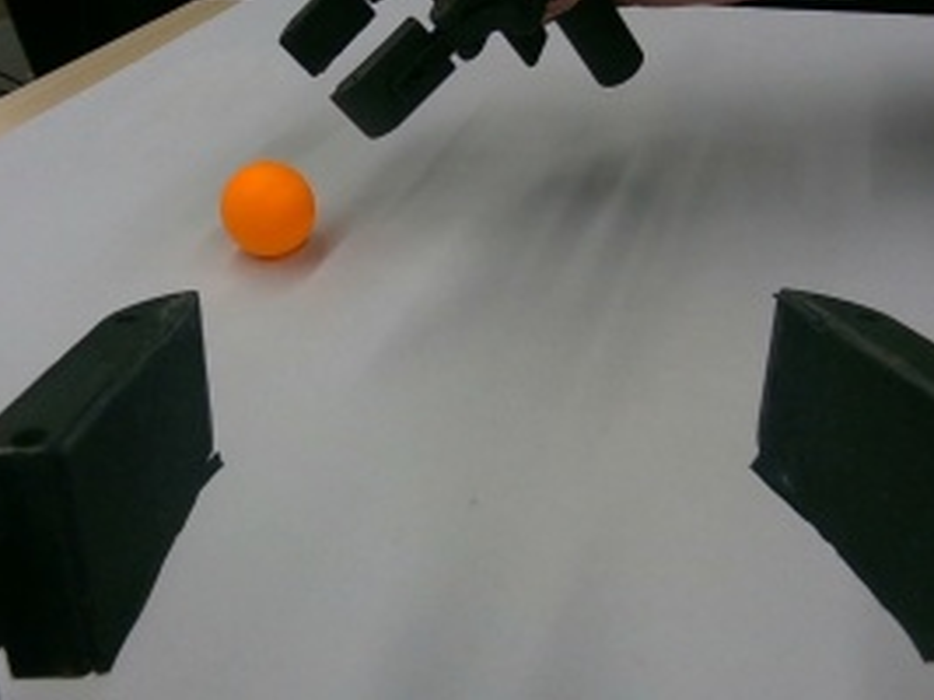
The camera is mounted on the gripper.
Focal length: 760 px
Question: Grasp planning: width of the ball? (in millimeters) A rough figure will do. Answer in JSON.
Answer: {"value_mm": 39}

